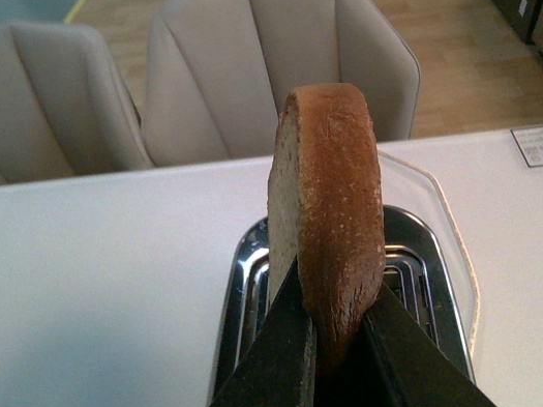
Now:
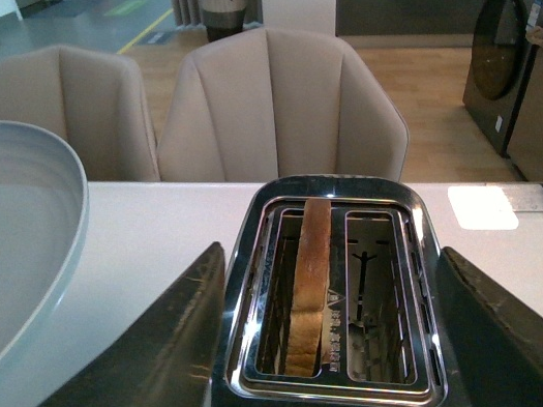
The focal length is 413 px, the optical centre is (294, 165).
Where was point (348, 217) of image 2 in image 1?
hidden
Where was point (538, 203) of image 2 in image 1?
out of view
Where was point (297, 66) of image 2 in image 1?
[282, 4]
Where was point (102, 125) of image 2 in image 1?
[79, 106]
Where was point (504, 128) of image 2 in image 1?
[529, 12]
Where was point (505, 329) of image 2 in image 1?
on the gripper
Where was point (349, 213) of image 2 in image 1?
hidden
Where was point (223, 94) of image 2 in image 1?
[204, 51]
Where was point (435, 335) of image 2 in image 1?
out of view
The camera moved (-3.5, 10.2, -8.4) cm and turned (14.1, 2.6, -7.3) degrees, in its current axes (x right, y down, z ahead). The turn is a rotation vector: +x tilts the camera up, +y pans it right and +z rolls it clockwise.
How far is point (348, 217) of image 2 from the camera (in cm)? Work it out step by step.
Same point in image 1: hidden, so can't triangulate
Depth ≈ 34.1 cm
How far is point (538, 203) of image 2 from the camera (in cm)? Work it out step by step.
Same point in image 1: out of view, so can't triangulate
Depth ≈ 64.4 cm
